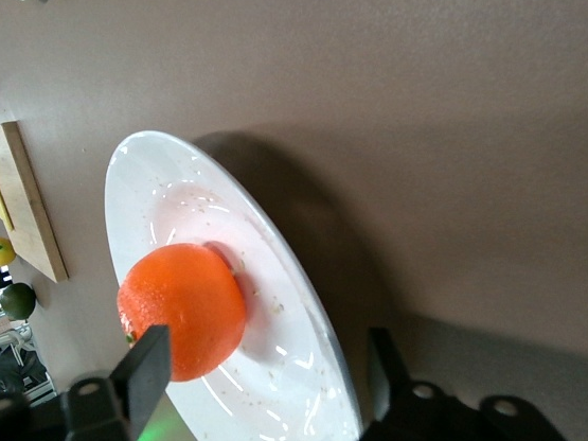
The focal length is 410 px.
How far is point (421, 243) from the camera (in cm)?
15.0
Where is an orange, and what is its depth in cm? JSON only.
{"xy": [181, 286], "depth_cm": 21.2}
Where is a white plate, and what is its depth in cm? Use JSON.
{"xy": [282, 390], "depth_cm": 23.9}
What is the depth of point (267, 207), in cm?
20.9
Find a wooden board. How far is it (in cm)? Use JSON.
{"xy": [33, 239], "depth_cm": 63.4}
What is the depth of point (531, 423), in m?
0.095
